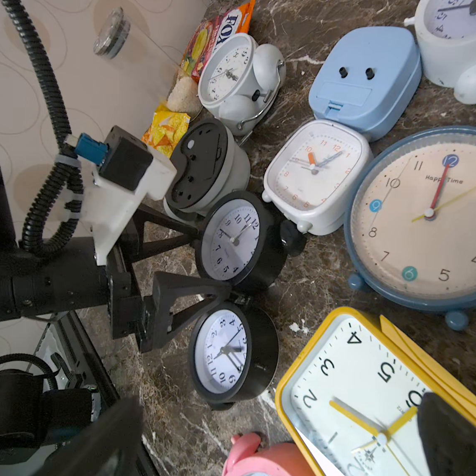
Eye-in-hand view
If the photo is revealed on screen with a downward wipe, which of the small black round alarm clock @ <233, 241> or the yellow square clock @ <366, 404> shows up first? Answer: the small black round alarm clock
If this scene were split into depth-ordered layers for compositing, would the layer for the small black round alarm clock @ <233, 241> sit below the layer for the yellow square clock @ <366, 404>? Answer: yes
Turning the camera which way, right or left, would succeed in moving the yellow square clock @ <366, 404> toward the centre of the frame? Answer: right
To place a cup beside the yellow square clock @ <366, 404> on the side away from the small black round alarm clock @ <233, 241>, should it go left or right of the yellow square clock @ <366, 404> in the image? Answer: right
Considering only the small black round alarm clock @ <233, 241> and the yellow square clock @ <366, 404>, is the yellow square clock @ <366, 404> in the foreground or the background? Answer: the foreground
